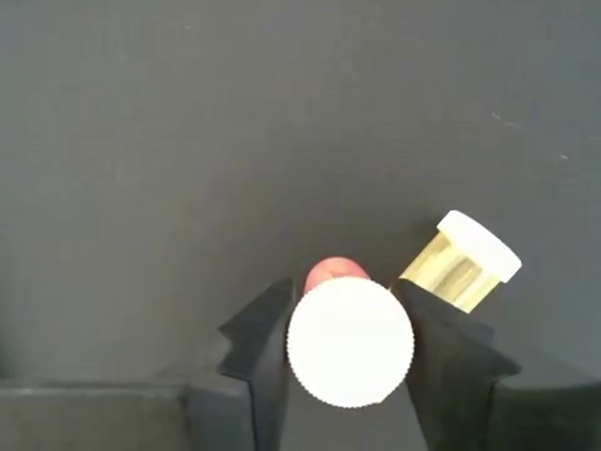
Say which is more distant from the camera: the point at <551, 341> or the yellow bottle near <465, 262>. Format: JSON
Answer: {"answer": "point at <551, 341>"}
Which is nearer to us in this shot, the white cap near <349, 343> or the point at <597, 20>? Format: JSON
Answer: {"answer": "white cap near <349, 343>"}
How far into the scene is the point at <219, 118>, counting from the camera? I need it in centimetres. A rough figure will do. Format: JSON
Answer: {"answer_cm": 14}
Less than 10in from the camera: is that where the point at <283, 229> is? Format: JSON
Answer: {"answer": true}
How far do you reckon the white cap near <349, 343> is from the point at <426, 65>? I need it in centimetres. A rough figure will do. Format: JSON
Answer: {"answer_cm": 11}
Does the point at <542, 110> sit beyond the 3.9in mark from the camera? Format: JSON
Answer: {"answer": true}
